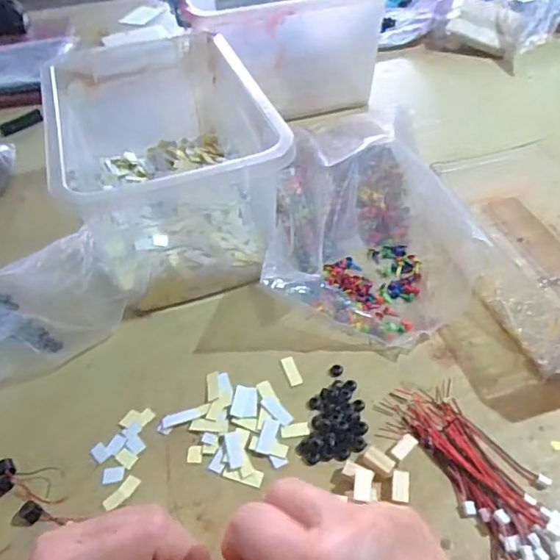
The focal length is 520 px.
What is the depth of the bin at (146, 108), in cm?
52.6
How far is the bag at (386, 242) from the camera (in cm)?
47.7
